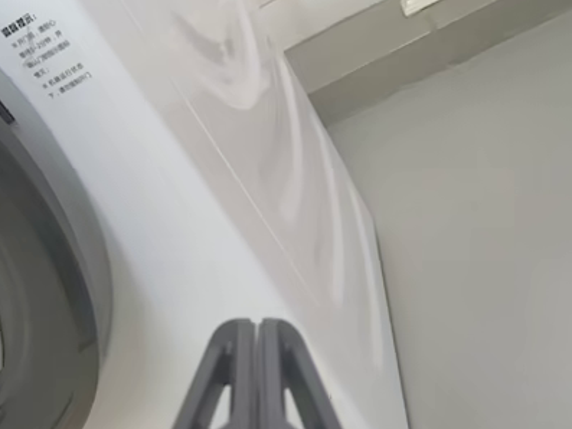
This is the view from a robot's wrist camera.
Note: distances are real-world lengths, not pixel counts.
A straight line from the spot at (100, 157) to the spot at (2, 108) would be 66 millimetres long.
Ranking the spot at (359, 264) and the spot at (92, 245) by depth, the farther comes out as the spot at (359, 264).
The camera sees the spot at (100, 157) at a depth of 426 millimetres.
